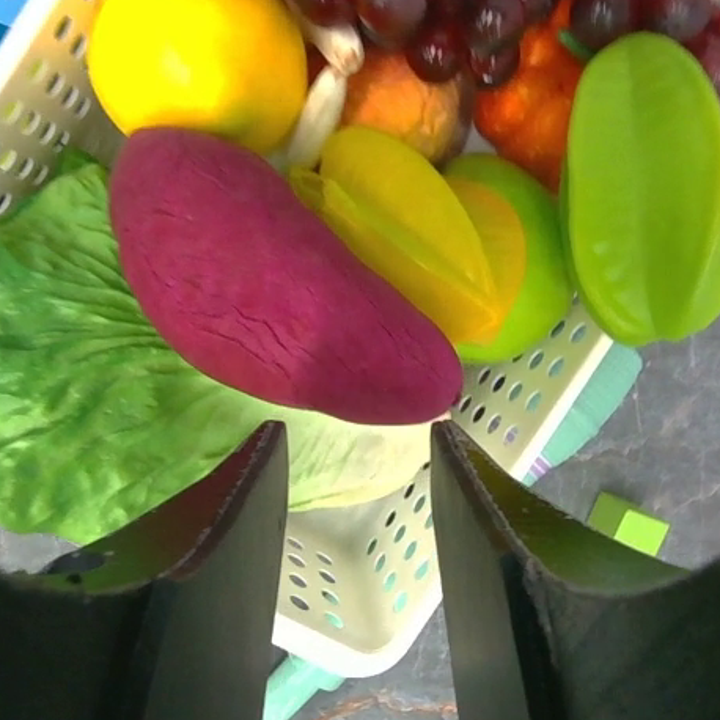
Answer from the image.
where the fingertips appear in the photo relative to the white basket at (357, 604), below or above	above
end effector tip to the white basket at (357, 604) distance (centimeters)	14
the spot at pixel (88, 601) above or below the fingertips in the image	below
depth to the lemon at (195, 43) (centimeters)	19
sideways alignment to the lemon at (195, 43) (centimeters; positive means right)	-5
